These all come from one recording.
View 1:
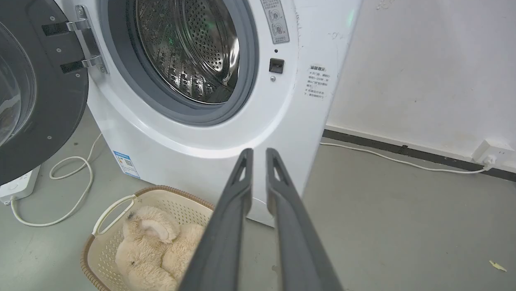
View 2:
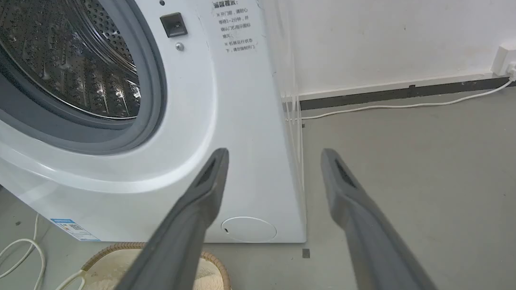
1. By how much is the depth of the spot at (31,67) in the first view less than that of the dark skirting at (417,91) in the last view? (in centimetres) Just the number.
42.0
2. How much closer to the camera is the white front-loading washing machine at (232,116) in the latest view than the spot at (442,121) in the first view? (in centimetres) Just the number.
47.0
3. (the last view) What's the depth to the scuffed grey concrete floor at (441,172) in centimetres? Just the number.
56.9
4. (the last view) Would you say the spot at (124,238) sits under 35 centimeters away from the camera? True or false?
False.
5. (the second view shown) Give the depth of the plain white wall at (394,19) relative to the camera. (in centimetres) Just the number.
64.9
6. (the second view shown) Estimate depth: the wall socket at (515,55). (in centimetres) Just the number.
63.1
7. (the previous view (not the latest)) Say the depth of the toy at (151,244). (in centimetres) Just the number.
43.7
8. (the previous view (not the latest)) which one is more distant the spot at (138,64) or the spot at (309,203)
spot at (309,203)
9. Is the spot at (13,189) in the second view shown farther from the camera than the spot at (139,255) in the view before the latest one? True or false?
True.
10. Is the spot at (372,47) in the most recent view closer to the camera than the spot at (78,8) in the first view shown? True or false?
False.
